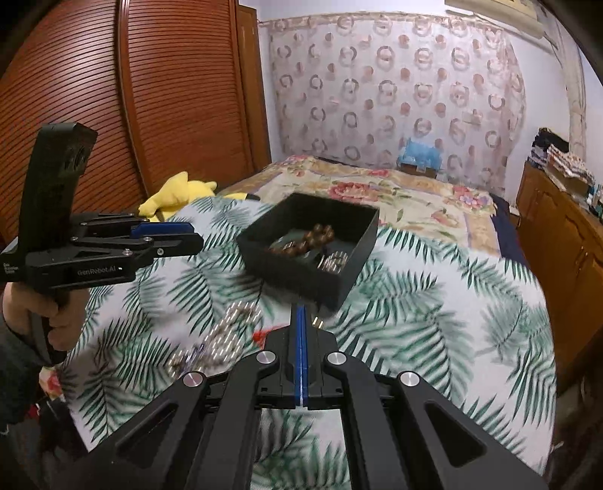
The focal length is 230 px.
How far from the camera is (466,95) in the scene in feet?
3.71

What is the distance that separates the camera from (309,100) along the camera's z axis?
1.81 meters

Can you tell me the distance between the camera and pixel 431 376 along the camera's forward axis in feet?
0.53

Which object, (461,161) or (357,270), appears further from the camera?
(461,161)

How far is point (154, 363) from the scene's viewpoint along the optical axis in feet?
0.63

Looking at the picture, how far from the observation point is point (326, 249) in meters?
0.29

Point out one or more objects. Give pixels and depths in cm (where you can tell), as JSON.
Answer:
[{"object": "brown bead bracelet", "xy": [319, 235]}, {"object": "yellow plush toy", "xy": [176, 194], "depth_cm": 66.8}, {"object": "slatted wooden wardrobe", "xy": [132, 112], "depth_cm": 61.9}, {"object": "pearl strand", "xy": [225, 332]}, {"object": "black open box", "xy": [358, 241]}, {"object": "silver chain", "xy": [334, 261]}]

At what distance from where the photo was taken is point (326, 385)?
0.07 m

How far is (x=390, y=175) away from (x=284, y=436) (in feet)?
4.40

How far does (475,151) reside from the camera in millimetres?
1355

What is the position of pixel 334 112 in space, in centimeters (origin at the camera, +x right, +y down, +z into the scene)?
(30.7, -127.2, 179.0)

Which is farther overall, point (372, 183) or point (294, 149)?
point (294, 149)

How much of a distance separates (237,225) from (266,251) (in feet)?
0.57

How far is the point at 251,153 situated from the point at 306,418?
1.47m

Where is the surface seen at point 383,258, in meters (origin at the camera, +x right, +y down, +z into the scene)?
(0.108, 0.006, 0.287)

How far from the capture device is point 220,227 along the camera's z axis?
384mm

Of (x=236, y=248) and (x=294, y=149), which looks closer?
(x=236, y=248)

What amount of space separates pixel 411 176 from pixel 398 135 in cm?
77.7
